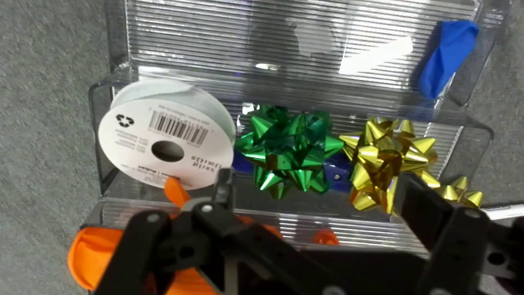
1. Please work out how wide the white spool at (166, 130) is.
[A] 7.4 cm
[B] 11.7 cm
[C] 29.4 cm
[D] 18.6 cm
A
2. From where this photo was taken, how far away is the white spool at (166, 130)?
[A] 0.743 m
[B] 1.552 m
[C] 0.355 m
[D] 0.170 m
D
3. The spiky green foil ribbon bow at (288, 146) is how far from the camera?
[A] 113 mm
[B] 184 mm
B
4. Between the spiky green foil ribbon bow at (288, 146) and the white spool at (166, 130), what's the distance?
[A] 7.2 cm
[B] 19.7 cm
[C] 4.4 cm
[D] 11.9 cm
A
